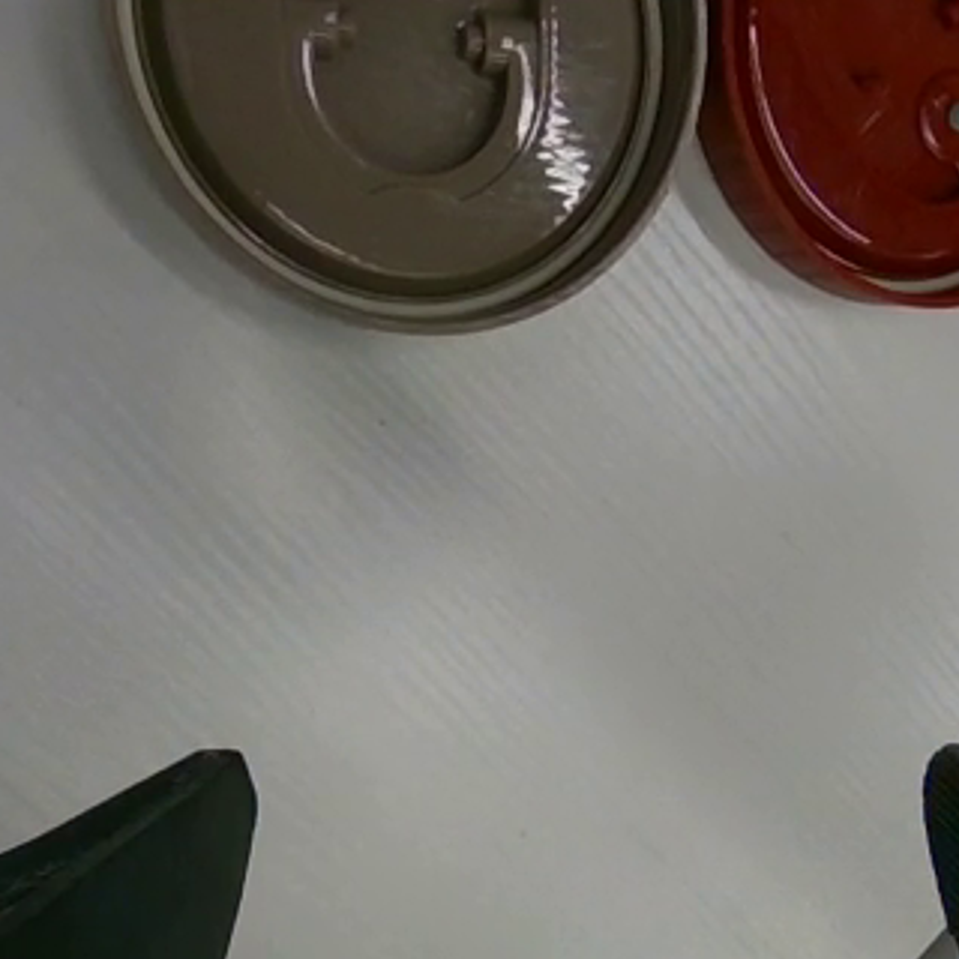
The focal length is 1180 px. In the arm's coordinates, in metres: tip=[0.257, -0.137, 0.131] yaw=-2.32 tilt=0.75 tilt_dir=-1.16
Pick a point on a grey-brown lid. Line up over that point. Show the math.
Grey-brown lid: at (424, 109)
Spot straight below the gripper: (393, 616)
Offset right in the image ≈ 0.008 m
Offset up in the image ≈ 0.104 m
Image right, in the arm's axes = (cos(yaw), sin(yaw)) = (cos(-2.32), sin(-2.32)) = (-0.681, -0.732)
Image up, in the arm's axes = (-sin(yaw), cos(yaw)) = (0.732, -0.681)
Move = offset right × image right + offset up × image up = 0.008 × (-0.681, -0.732) + 0.104 × (0.732, -0.681) = (0.071, -0.077) m
Target = tip + move = (0.257, -0.137) + (0.071, -0.077) = (0.328, -0.214) m
Length of the move = √(0.071² + (-0.077)²) = 0.105 m
Lined up already (within 0.02 m)? 0.105 ≥ 0.02, so no
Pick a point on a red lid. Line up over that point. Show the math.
Red lid: at (924, 115)
Spot straight below the gripper: (393, 616)
Offset right in the image ≈ 0.128 m
Offset up in the image ≈ 0.112 m
Image right, in the arm's axes = (cos(yaw), sin(yaw)) = (cos(-2.32), sin(-2.32)) = (-0.681, -0.732)
Image up, in the arm's axes = (-sin(yaw), cos(yaw)) = (0.732, -0.681)
Move = offset right × image right + offset up × image up = 0.128 × (-0.681, -0.732) + 0.112 × (0.732, -0.681) = (-0.005, -0.170) m
Target = tip + move = (0.257, -0.137) + (-0.005, -0.170) = (0.252, -0.307) m
Length of the move = √((-0.005)² + (-0.170)²) = 0.170 m
Lined up already (within 0.02 m)? 0.170 ≥ 0.02, so no
